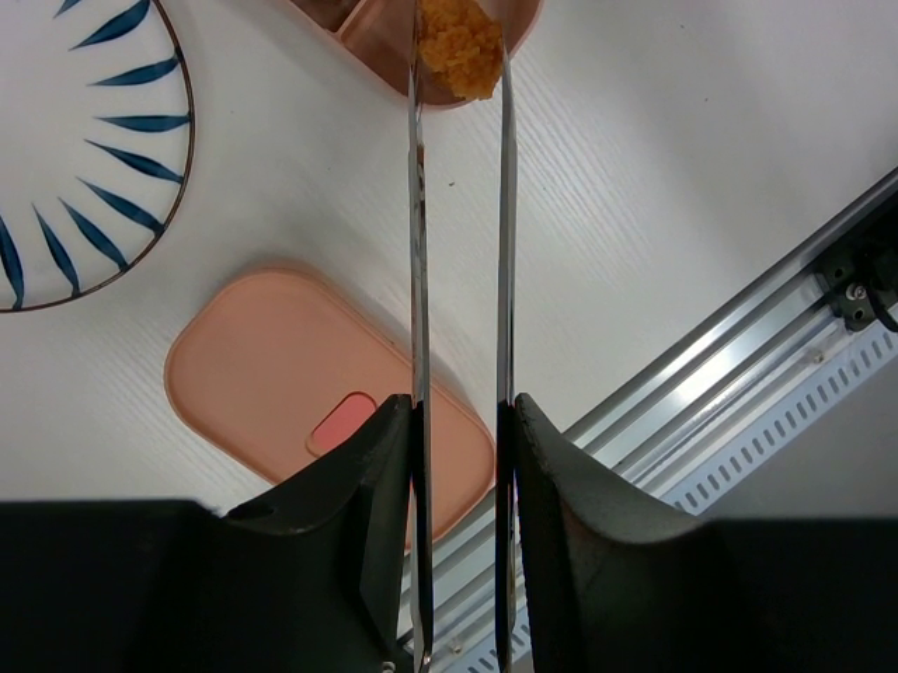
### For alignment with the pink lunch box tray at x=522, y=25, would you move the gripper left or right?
Right

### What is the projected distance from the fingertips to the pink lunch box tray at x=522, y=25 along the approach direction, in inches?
8.6 inches

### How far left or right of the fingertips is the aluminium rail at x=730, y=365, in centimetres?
19.9 centimetres to the right

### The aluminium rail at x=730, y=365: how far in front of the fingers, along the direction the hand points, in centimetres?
16.4 centimetres

